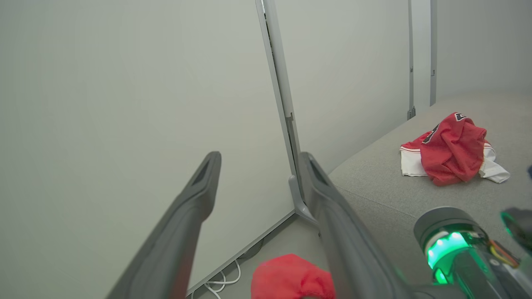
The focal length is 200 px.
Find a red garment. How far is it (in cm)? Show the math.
Pixel: (449, 145)
Endpoints: (436, 126), (470, 179)
Span in pixels = √((470 - 436)² + (179 - 126)²) = 63 px
True span ≈ 13.1 cm
Distance from the camera = focal length · true span / span in pixels = 200 · 13.1 / 63 = 41.6 cm
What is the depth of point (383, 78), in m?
1.192
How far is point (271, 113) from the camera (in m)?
0.771
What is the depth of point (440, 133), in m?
0.453
